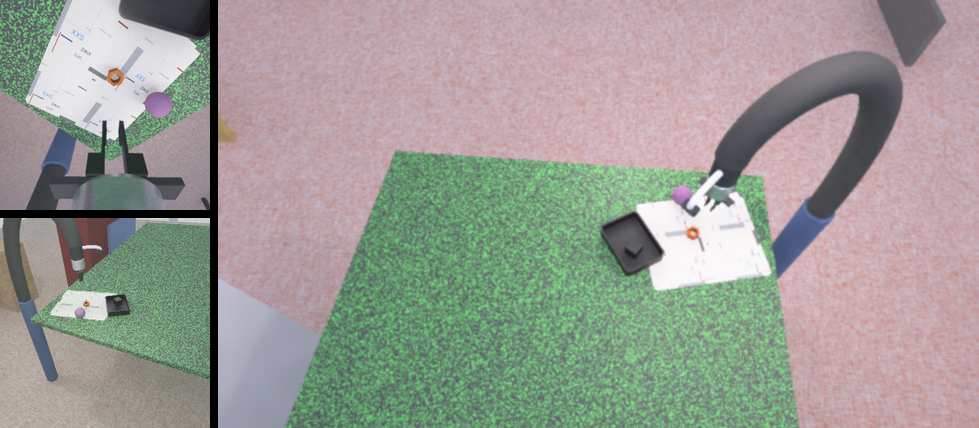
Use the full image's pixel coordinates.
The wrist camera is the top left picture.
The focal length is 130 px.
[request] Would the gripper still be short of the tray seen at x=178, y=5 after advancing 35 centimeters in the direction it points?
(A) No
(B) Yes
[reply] A
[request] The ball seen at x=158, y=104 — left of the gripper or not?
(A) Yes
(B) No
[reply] B
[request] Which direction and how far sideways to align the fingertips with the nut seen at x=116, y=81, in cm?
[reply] Right by 1.5 centimeters
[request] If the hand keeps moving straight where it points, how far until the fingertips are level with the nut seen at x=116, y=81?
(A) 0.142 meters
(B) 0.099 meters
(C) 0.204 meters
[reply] A
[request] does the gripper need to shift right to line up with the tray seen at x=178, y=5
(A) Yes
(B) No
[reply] A
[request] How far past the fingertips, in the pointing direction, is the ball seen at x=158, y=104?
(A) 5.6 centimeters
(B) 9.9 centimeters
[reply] B
